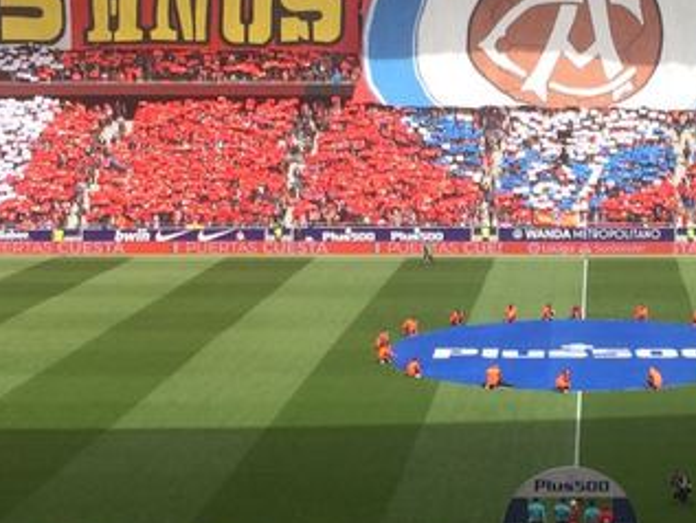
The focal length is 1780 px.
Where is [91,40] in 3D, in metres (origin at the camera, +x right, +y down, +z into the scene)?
(-10.68, -9.31, 77.23)

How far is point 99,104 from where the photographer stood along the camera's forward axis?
75484 mm

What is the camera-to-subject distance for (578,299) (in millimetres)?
53089

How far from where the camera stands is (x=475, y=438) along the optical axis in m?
36.7

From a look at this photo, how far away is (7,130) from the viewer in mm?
73259

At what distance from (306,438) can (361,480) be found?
11.0 ft

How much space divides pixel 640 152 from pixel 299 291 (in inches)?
770

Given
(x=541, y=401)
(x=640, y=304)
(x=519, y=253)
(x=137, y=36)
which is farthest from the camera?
(x=137, y=36)

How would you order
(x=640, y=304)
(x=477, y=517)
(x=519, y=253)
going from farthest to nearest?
(x=519, y=253), (x=640, y=304), (x=477, y=517)

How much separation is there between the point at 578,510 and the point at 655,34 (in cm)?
4755

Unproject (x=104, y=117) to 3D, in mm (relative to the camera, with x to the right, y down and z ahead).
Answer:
(-9777, -5862, 74504)

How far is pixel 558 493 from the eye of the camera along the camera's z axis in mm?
27850

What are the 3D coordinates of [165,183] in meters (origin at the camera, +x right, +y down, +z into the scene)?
(-6.81, -2.97, 69.26)

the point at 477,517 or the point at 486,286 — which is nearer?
the point at 477,517

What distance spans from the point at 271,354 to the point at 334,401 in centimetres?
572

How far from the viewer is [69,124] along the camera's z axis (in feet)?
242

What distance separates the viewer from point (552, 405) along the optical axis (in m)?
39.4

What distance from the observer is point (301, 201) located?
223ft

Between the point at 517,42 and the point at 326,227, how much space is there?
14656 mm

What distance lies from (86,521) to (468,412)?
396 inches

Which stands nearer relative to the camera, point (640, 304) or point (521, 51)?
point (640, 304)

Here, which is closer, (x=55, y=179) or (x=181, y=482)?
(x=181, y=482)

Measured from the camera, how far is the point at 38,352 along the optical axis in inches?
1846
